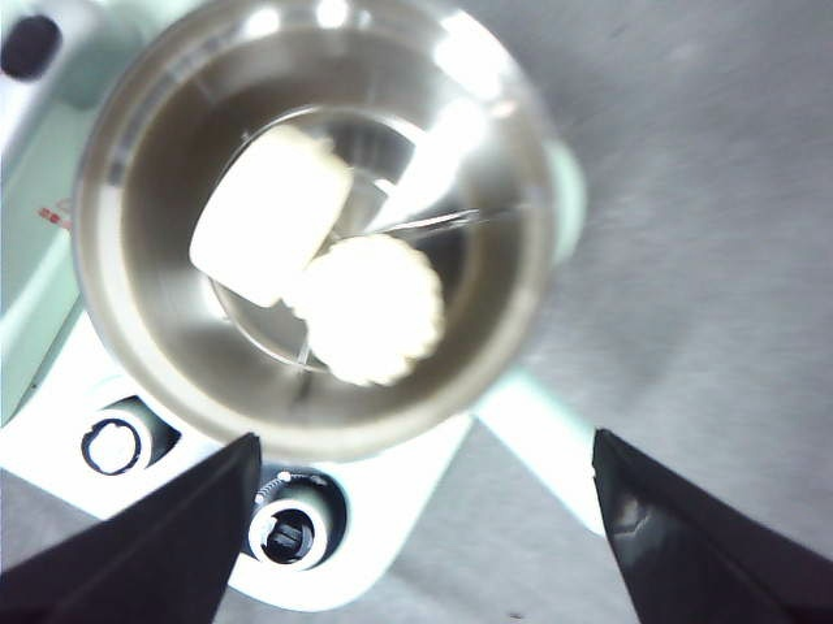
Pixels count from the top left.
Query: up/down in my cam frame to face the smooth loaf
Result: up
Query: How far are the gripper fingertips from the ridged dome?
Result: 3.6in
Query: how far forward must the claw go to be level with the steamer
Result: 2.9in
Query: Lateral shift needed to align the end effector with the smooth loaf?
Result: left by 2.1in
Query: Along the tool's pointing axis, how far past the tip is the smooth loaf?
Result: 3.4in
